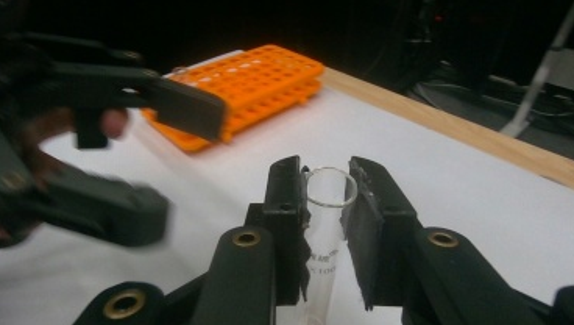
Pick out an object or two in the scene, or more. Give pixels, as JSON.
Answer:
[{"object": "clear glass test tube", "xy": [325, 239]}]

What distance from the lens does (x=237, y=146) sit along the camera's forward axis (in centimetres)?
41.9

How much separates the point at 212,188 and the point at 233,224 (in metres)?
0.06

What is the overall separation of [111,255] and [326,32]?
1548 millimetres

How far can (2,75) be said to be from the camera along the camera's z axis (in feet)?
0.47

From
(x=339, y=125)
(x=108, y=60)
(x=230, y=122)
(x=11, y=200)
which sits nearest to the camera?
(x=11, y=200)

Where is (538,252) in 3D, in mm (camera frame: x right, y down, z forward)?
(225, 80, 297)

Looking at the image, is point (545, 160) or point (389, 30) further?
point (389, 30)

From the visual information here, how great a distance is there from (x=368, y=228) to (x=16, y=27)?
0.19 metres

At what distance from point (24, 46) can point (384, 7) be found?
4.871 ft

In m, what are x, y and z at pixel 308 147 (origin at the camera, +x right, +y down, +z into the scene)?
(0.026, -0.018, 0.418)

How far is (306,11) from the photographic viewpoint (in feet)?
5.36

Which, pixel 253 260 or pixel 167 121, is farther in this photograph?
pixel 167 121

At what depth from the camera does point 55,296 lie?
26.3cm

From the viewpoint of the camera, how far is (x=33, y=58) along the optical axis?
15.7cm

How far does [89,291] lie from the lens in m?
0.27

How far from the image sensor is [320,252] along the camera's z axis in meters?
0.09

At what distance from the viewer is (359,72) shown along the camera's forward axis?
1.65 meters
